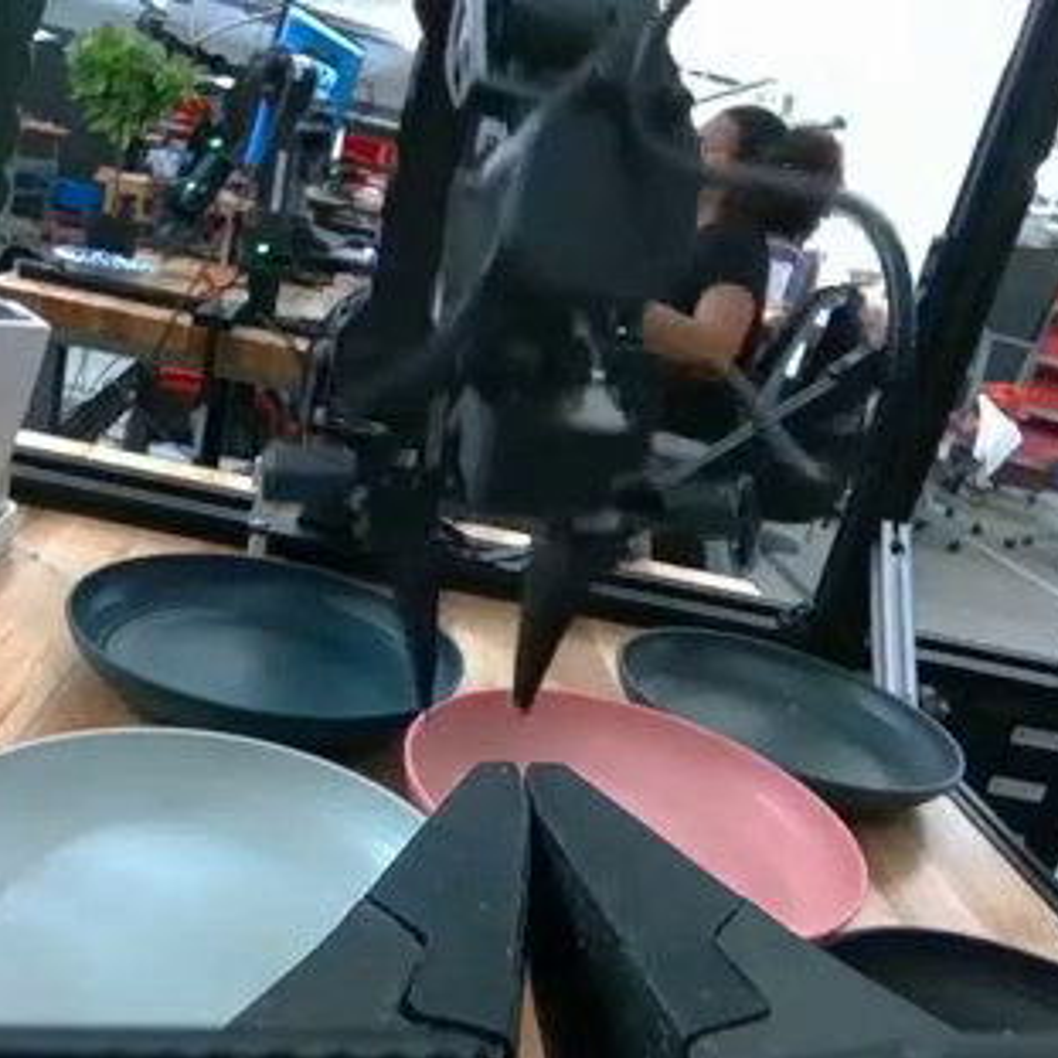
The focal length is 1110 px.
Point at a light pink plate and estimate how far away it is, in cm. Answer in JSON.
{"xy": [685, 780], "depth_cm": 56.4}
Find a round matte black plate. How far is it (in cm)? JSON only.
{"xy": [869, 750], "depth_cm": 66.3}
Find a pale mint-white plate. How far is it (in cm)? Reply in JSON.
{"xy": [127, 869], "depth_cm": 40.7}
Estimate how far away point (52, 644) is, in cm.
56.8
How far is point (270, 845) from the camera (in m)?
0.434
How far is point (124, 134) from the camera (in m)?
2.183
